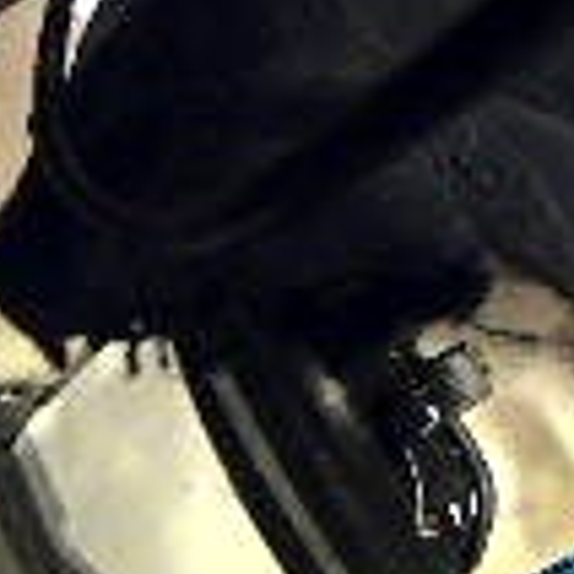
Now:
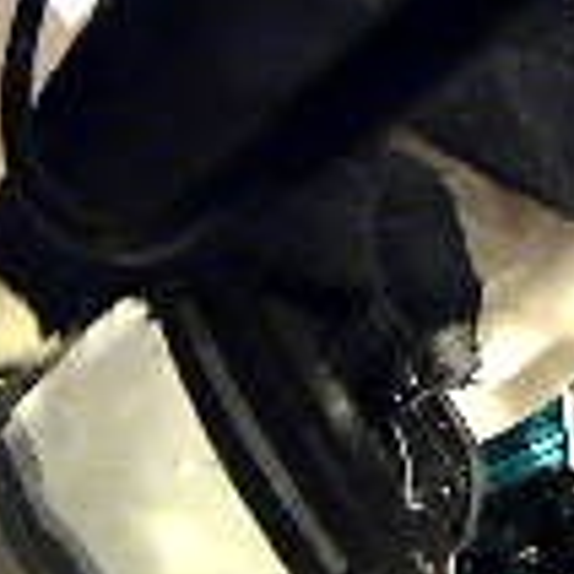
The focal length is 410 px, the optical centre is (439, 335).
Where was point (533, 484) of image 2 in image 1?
out of view
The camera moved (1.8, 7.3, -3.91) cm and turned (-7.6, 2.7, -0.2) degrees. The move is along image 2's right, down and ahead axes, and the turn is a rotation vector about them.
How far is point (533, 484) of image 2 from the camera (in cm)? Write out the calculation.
Match in image 1: out of view, so can't triangulate
Depth by eye ≈ 54.5 cm
